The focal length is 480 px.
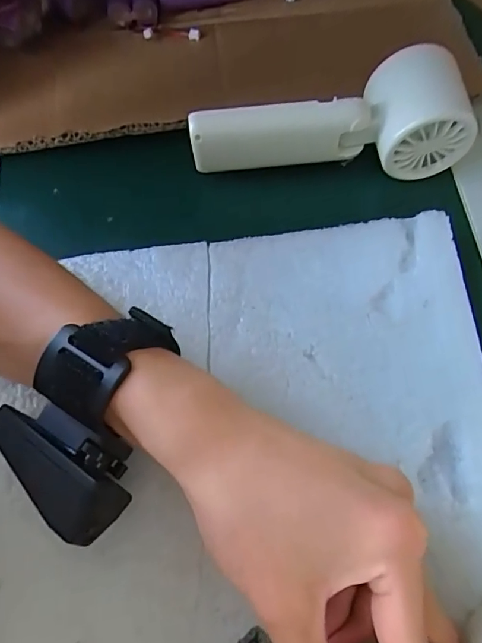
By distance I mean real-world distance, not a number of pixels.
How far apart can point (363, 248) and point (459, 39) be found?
200 mm

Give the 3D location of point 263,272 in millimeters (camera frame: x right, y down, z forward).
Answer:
(13, -28, 277)

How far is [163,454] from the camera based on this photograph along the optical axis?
17.4 cm

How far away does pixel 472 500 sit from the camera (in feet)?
0.73

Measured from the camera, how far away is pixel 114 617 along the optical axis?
0.688 feet

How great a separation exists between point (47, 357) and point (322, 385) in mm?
135

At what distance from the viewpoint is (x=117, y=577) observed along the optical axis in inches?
8.50

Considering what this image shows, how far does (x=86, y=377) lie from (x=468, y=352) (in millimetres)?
193

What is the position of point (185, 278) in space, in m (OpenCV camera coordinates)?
(-0.032, -0.025, 0.277)

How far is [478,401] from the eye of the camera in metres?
0.24

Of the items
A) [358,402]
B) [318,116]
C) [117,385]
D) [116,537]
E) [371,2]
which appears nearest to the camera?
[117,385]

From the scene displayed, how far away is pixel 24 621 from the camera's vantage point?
208mm

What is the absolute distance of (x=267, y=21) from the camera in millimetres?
369

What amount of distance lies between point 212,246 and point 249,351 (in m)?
0.07

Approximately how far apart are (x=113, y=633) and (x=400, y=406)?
173 mm

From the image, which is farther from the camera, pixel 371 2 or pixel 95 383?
pixel 371 2

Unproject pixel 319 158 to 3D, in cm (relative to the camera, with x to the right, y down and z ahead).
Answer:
(4.9, -10.3, 30.6)

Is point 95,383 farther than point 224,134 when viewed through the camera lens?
No

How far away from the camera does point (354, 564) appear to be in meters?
0.16

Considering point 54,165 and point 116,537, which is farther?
point 54,165

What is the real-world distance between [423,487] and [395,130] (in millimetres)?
197

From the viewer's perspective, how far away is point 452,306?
10.21 inches

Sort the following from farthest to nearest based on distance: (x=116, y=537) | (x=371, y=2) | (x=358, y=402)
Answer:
(x=371, y=2) > (x=358, y=402) > (x=116, y=537)
